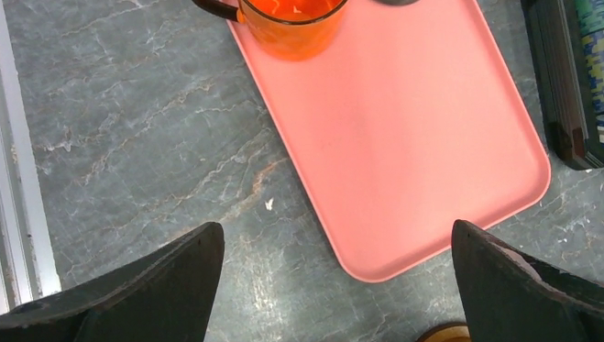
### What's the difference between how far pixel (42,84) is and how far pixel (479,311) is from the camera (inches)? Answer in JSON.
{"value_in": 9.7}

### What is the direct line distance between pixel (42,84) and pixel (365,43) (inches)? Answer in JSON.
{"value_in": 11.1}

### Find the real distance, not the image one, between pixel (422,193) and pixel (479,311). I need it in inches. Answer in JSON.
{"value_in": 10.0}

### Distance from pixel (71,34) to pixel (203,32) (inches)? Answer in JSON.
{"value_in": 4.3}

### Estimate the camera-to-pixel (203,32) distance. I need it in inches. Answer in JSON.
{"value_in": 14.4}

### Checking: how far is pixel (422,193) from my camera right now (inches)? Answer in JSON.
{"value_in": 14.1}

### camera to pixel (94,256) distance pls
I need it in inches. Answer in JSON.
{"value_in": 13.8}

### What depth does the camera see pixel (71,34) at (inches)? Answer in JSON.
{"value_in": 14.3}

